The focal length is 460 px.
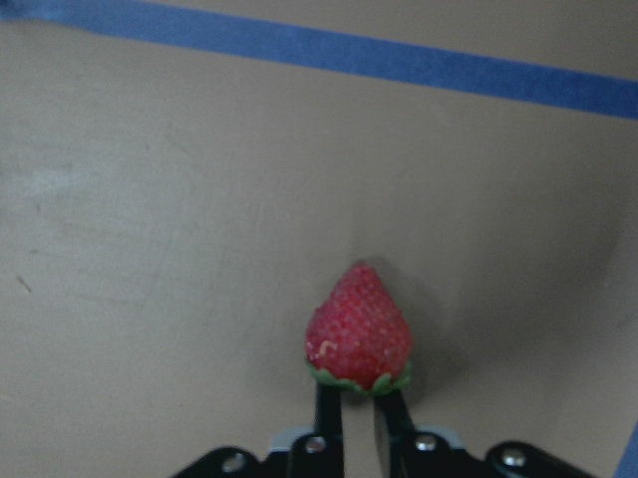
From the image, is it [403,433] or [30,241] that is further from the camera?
[30,241]

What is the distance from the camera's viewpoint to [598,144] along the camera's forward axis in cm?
13.2

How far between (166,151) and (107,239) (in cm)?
3.5

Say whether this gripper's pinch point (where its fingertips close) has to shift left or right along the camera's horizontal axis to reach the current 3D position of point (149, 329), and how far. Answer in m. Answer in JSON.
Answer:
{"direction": "left", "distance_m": 0.070}

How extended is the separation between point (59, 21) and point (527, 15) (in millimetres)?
128

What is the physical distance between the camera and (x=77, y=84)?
132 mm

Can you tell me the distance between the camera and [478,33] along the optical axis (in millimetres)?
125

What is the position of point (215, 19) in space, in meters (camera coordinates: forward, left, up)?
(0.126, 0.029, 0.061)

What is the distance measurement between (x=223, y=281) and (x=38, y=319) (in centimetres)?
6.6

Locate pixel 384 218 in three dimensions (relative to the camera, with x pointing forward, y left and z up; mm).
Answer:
(141, -19, 7)

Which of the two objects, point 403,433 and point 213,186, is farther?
point 213,186

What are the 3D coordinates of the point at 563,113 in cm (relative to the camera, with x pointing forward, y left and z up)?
(13.0, -6.9, 3.6)

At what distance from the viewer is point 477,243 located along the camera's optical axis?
14.2 centimetres

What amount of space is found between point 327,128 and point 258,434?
0.110 m

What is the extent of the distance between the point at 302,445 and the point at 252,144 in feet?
0.272

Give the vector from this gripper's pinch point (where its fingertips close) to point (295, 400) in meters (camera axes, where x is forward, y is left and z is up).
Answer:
(0.001, 0.021, 0.002)

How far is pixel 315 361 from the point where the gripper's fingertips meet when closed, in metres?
0.035

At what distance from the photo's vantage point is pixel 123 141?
0.137m

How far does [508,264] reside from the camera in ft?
0.472

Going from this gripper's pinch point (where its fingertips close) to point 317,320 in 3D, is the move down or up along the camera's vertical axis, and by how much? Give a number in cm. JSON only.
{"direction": "up", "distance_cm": 3.3}

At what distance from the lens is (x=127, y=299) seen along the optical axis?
6.00 inches

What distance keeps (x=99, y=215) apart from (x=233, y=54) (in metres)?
0.065

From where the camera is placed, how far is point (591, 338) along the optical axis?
0.150 metres

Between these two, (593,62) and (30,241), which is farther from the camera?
(30,241)

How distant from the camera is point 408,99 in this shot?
0.130 metres
